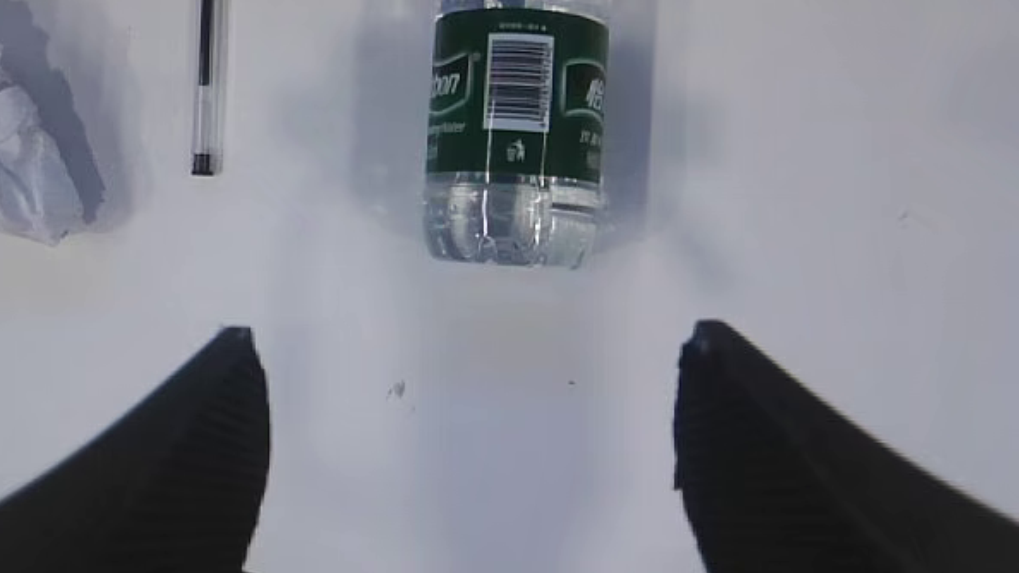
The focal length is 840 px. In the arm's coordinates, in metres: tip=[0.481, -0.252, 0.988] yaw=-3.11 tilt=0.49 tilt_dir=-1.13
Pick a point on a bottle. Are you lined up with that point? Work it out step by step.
Bottle: pixel (513, 196)
Going straight down, the gripper lands at: (552, 258)
Error right in the image ~ -0.011 m
Error up in the image ~ 0.020 m
Image right, in the arm's axes = (cos(yaw), sin(yaw)) = (cos(-3.11), sin(-3.11)) = (-1.000, -0.032)
Image up, in the arm's axes = (-sin(yaw), cos(yaw)) = (0.032, -1.000)
Move = error right * image right + error up * image up = -0.011 * (-1.000, -0.032) + 0.020 * (0.032, -1.000) = (0.012, -0.020) m
Goal = tip + move = (0.481, -0.252) + (0.012, -0.020) = (0.493, -0.272) m
Length of the move = sqrt(0.012**2 + (-0.020)**2) = 0.023 m
Lined up (within 0.02 m)? 0.023 >= 0.02, so no
